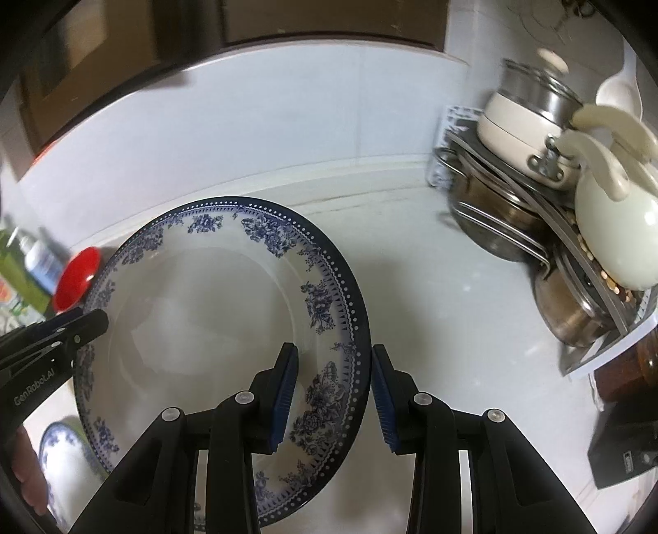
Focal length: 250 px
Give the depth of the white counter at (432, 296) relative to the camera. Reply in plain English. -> From the lens, the white counter at (432, 296) is about 280mm away.
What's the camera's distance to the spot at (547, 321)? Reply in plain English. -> The scene depth at the spot at (547, 321) is 243mm.
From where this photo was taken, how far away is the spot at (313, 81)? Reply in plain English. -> From the lens, the spot at (313, 81) is about 242mm away.
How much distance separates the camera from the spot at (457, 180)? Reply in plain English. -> The spot at (457, 180) is at a depth of 323mm.
